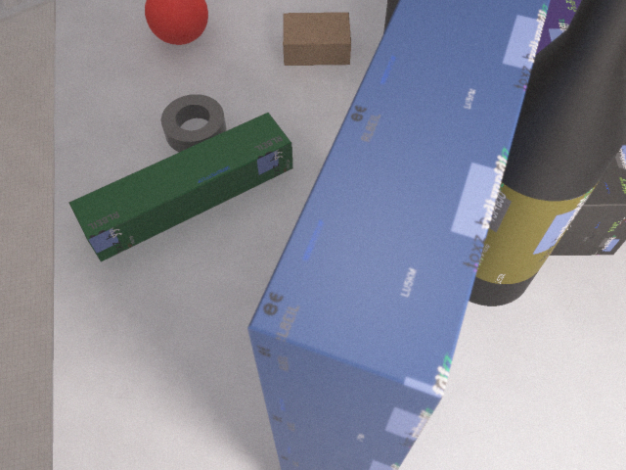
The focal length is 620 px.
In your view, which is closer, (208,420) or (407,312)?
(407,312)

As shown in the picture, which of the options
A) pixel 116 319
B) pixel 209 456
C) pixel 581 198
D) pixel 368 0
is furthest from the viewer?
pixel 368 0

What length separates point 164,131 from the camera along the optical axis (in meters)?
0.566

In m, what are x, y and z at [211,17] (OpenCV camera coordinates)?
(-0.111, -0.238, 0.674)

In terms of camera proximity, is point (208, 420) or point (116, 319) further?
point (116, 319)

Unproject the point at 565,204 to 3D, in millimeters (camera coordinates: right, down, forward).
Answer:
(152, -19, 371)

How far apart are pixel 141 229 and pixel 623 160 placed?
38.7 cm

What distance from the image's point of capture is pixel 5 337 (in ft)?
4.257

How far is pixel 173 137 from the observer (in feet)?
1.842

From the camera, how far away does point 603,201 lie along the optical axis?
17.93 inches

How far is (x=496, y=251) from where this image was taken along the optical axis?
1.398ft

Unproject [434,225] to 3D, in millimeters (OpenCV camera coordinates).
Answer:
(36, -3, 182)

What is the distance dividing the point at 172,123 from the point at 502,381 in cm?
36.1

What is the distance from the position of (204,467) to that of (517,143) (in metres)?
0.299

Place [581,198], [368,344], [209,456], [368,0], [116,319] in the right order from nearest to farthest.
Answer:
[368,344], [581,198], [209,456], [116,319], [368,0]

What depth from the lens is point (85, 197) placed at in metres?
0.505

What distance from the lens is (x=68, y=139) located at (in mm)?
585

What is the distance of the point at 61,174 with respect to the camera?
1.848 feet

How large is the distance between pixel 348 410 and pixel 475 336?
30.9 cm

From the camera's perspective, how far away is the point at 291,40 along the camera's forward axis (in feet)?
2.009

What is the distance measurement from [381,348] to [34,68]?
1.801m

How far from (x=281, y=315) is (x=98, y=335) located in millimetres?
358

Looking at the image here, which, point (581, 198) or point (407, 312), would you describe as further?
point (581, 198)
